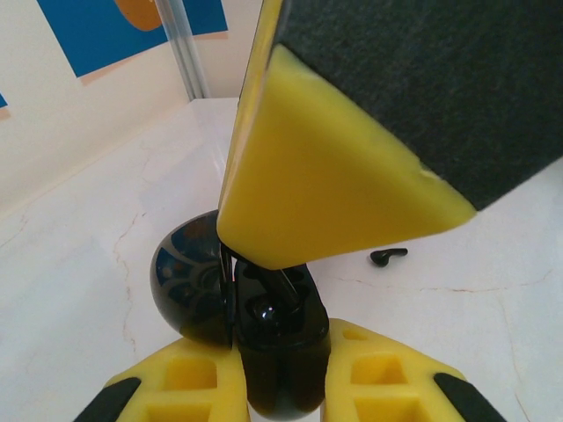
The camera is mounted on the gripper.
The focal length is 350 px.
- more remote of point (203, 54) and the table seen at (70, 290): point (203, 54)
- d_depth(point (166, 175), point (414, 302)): 25.3 centimeters
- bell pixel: no bell visible
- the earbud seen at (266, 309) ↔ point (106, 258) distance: 35.2 centimeters
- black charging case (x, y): (286, 345)
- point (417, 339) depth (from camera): 23.5 centimeters
